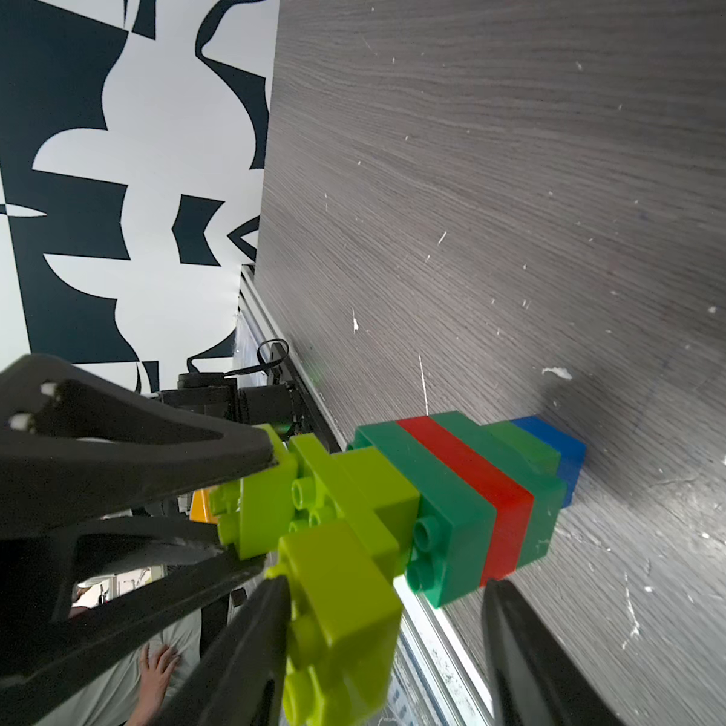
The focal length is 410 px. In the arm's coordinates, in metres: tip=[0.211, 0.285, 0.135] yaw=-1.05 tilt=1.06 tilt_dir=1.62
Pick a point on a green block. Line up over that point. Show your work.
Green block: at (468, 496)
Spot straight below the gripper: (398, 598)
Offset right in the picture ≈ -0.025 m (as if seen from straight overhead; perspective puts the point's pixel right of the landing spot)
Offset up in the picture ≈ 0.007 m
Picture right, in the arm's axes = (cos(yaw), sin(yaw)) = (cos(-1.05), sin(-1.05)) = (0.498, -0.867)
Picture up, in the arm's axes = (-sin(yaw), cos(yaw)) = (0.867, 0.498)
Move = offset right × picture right + offset up × picture up = -0.025 × (0.498, -0.867) + 0.007 × (0.867, 0.498) = (-0.006, 0.025) m
Target = tip + move = (0.211, 0.285) + (-0.006, 0.025) = (0.205, 0.310) m
Length of the move = √((-0.006)² + 0.025²) = 0.026 m
Lined up before the move (within 0.02 m)? 0.026 ≥ 0.02, so no
